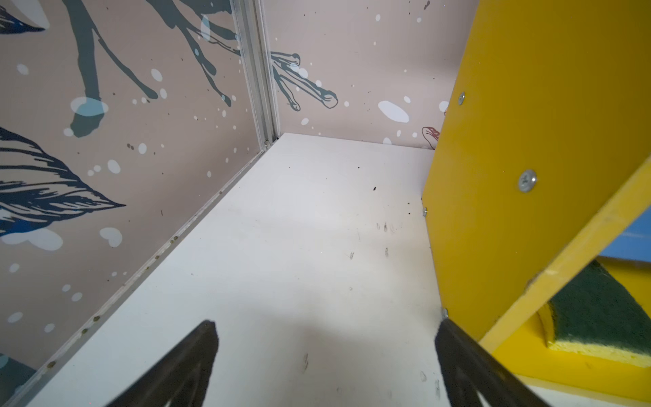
How far is the wavy dark-green-on-yellow sponge at pixel column 595, row 321 in front of your fingers, counting only the direction they point? Give it in cm. -> around 4.7 centimeters
By how much, and which way, is the wavy dark-green-on-yellow sponge at pixel column 595, row 321 off to the side of the gripper? Give it in cm. -> right 19.7 centimeters
